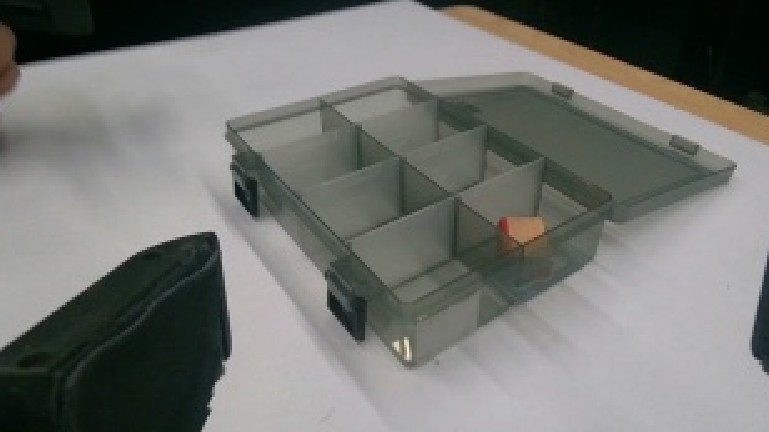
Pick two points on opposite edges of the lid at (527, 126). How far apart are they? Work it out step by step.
Real span ≈ 20.7 cm
Edge pixels: (424, 82), (687, 195)
Span in the image = √((687 - 424)² + (195 - 82)²) = 286 px
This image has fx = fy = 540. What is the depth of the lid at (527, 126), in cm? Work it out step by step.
Distance from the camera = focal length × real span / span in the image = 540 × 20.7 / 286 = 39.1 cm
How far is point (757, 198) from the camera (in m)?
0.35
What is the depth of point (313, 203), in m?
0.28
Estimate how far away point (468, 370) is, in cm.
23.8
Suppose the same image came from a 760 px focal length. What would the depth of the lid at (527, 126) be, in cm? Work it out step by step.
Distance from the camera = focal length × real span / span in the image = 760 × 20.7 / 286 = 55.0 cm
